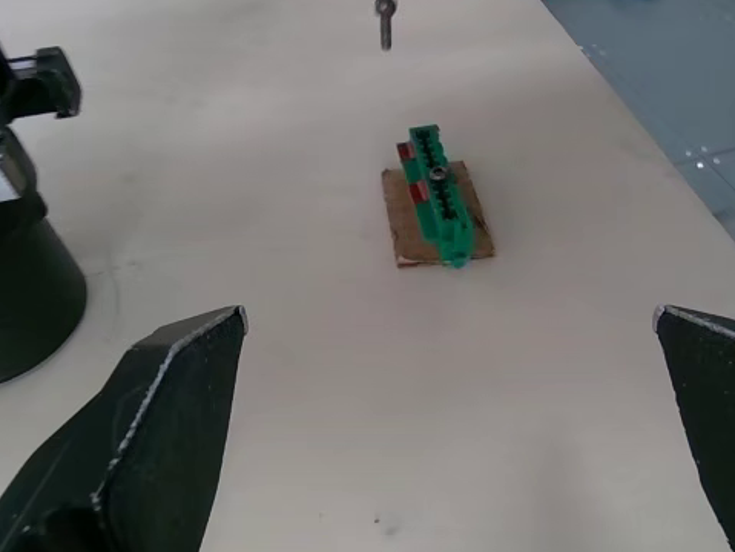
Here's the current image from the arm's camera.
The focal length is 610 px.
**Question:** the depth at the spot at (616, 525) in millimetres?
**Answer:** It's about 121 mm away.

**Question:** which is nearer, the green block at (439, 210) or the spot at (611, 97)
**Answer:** Going with the green block at (439, 210).

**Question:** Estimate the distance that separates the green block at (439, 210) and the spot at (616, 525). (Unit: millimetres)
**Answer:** The distance is about 87 mm.

